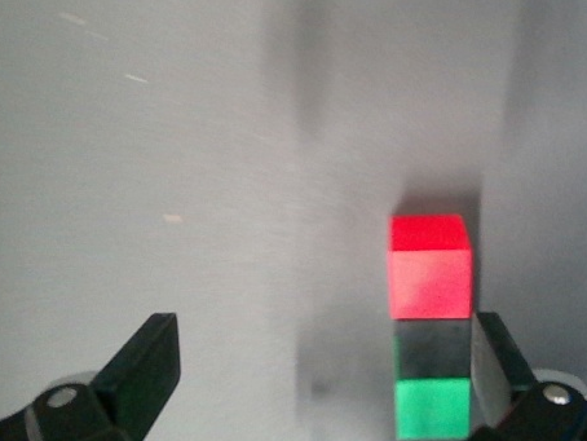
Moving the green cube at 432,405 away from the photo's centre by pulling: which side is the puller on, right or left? right
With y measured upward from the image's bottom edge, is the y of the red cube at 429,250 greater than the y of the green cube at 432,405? yes
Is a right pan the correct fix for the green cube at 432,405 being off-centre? yes
